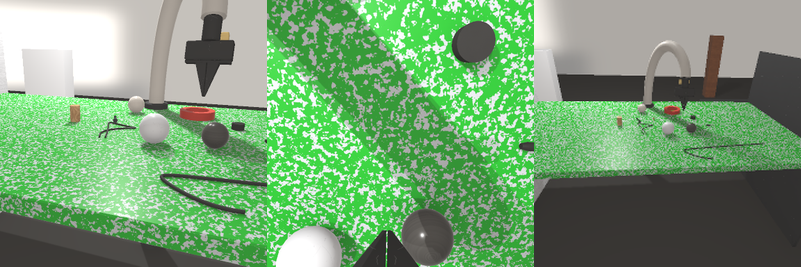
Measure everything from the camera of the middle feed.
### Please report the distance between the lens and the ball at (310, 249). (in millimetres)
211mm

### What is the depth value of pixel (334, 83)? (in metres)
0.212m

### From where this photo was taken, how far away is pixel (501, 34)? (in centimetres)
20.7cm

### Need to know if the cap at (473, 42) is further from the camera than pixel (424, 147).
no

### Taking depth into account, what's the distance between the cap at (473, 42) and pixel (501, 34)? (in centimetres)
3.7cm

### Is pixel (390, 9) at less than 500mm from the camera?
yes

